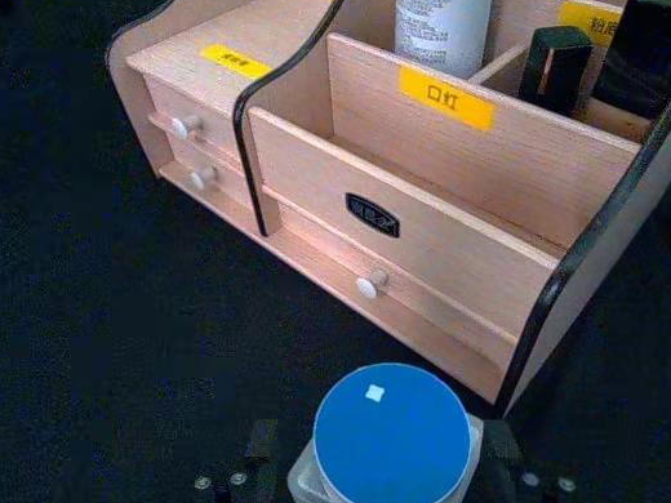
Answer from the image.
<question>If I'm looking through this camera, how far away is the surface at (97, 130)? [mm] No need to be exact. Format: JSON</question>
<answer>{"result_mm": 408}</answer>
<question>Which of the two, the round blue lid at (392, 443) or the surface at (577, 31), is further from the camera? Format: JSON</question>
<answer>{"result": "surface at (577, 31)"}</answer>
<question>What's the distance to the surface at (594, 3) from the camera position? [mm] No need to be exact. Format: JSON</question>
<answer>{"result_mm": 222}</answer>
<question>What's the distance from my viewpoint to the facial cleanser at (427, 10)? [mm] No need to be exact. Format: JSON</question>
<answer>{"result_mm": 228}</answer>
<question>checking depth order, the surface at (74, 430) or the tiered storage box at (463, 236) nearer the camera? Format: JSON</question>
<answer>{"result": "tiered storage box at (463, 236)"}</answer>
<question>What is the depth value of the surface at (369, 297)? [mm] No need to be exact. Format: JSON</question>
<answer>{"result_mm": 256}</answer>
